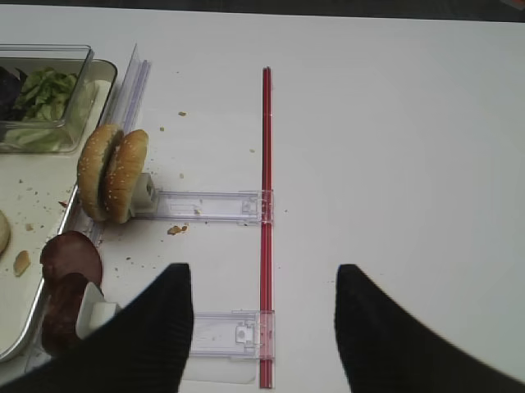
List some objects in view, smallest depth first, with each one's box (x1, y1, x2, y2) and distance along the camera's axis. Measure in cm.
1. clear plastic dispenser rail: [25, 311, 274, 373], 33.2 cm
2. red strip: [259, 67, 273, 389], 36.7 cm
3. clear plastic dispenser rail: [134, 191, 272, 225], 40.9 cm
4. white tray: [0, 61, 116, 362], 41.0 cm
5. green lettuce: [13, 67, 77, 121], 45.4 cm
6. clear plastic container: [0, 45, 96, 153], 47.3 cm
7. clear plastic dispenser rail: [106, 44, 151, 133], 48.4 cm

